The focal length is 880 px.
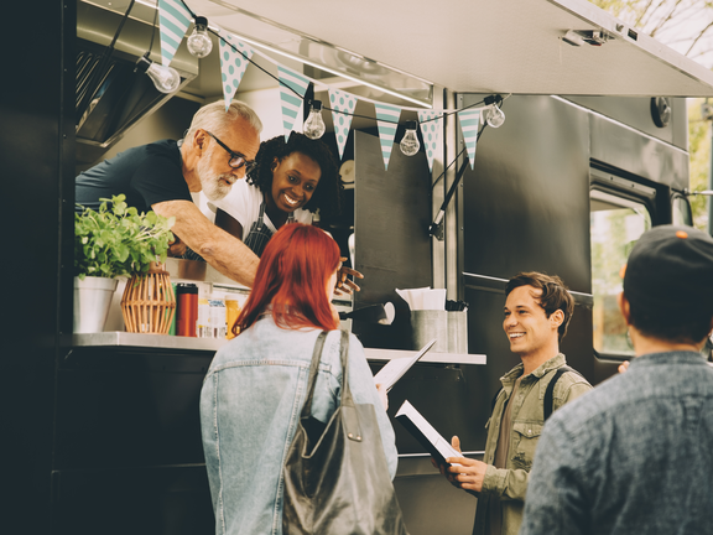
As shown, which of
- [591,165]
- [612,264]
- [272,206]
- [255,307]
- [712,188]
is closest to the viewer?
[255,307]

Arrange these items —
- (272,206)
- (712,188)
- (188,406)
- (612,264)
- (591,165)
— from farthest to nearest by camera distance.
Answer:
(712,188), (612,264), (591,165), (272,206), (188,406)

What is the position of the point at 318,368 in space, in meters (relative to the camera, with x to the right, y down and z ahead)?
(-0.12, 0.33, 2.91)

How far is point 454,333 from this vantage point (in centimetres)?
568

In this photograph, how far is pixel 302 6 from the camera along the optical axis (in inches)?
177

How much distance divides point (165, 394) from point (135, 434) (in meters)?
0.22

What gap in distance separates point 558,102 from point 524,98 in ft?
1.92

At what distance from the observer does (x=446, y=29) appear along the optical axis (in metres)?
4.70

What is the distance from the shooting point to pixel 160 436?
3.89m

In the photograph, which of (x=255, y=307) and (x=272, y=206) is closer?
(x=255, y=307)

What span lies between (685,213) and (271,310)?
7.02m

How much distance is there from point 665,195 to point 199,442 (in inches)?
243

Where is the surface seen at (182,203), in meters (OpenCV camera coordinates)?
(-0.88, -0.32, 4.52)

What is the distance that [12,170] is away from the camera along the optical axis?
356 cm

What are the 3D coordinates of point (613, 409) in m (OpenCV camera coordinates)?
(0.55, 0.30, 1.85)

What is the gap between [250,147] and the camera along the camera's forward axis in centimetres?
495

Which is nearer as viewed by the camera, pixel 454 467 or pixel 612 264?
pixel 454 467

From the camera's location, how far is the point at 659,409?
1.84 metres

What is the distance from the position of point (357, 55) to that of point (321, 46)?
29 centimetres

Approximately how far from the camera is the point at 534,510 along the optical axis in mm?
1859

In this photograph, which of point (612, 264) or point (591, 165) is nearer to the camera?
point (591, 165)

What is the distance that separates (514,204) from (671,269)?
4.62m

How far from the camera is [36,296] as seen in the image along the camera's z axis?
3579 mm
